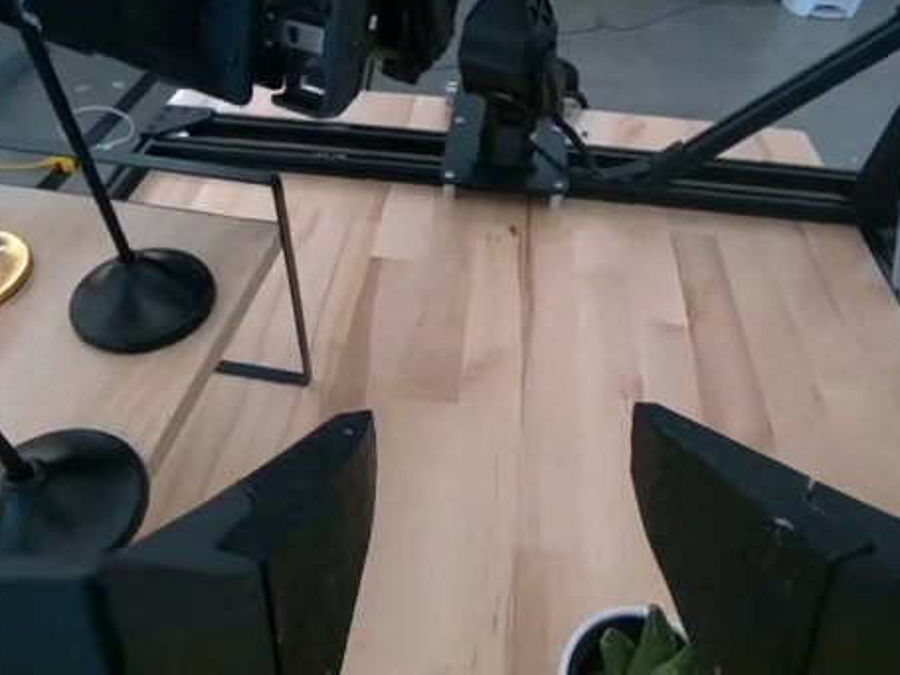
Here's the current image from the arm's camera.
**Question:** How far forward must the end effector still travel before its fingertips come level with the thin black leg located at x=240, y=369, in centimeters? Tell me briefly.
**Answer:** Something like 33.8 centimetres.

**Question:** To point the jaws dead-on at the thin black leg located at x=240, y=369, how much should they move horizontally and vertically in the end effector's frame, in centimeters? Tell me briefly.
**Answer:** The gripper should go 16.7 centimetres left and 13.8 centimetres down.

